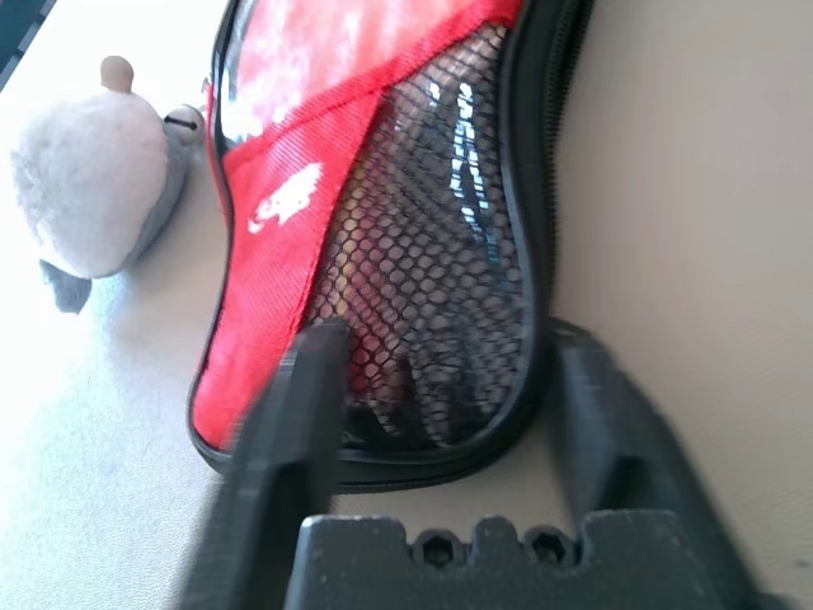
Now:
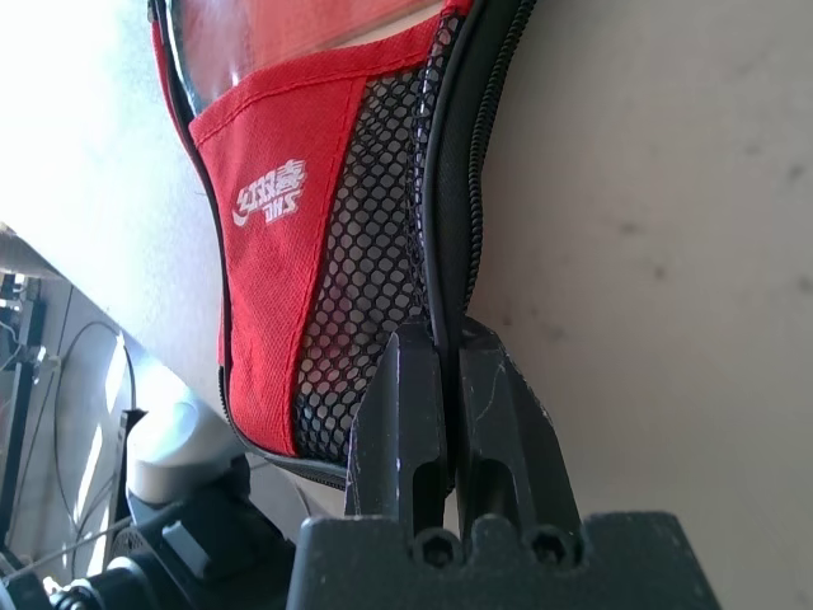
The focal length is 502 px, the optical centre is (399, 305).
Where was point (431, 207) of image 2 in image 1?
moved
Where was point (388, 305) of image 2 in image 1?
moved
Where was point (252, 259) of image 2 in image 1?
moved
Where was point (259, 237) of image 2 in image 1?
moved
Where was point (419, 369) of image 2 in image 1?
on the gripper
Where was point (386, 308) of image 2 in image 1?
moved
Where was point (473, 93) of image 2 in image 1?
moved
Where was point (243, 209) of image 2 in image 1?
moved
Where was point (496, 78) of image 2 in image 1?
moved
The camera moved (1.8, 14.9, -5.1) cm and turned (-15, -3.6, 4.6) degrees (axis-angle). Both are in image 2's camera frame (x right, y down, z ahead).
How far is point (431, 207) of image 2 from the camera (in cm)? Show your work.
Match in image 1: it moved, so can't triangulate
Depth by eye ~ 11.5 cm
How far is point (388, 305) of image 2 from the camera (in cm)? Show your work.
Match in image 1: it moved, so can't triangulate
Depth by eye ~ 12.6 cm
